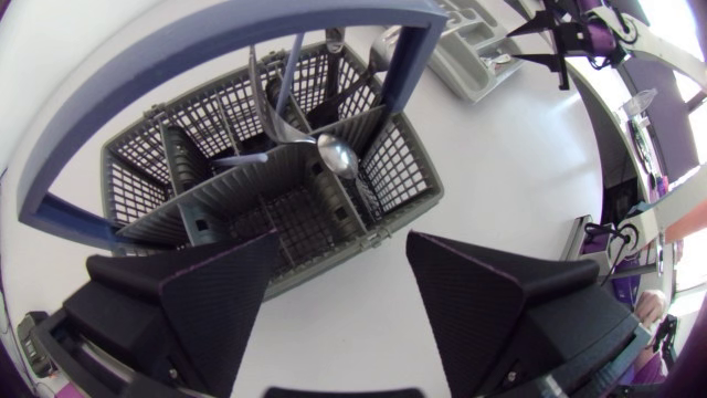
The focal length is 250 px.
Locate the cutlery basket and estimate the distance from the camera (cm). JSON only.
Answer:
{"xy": [145, 178], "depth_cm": 18.9}

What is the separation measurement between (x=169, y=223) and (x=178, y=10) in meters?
0.446

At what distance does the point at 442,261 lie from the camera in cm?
7.7

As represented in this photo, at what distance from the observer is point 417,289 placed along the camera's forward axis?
250mm

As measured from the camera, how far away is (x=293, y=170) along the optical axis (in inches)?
7.72

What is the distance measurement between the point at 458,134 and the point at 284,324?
0.321 m

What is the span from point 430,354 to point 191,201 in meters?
0.288

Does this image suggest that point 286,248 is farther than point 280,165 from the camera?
Yes

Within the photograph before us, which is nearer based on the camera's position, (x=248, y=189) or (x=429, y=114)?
(x=248, y=189)

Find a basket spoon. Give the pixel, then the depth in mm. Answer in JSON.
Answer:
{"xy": [337, 156], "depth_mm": 159}

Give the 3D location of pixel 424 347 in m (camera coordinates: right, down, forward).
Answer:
(0.093, 0.192, 0.230)

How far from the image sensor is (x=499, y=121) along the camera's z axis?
1.131 feet

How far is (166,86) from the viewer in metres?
0.274

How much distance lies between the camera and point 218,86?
0.164 m

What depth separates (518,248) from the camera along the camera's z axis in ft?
0.932

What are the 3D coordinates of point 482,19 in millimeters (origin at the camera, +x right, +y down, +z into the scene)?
(279, -323, 370)

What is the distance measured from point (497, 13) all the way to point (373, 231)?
0.737m

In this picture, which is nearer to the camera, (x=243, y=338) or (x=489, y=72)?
(x=243, y=338)

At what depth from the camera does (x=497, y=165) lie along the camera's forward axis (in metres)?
0.317
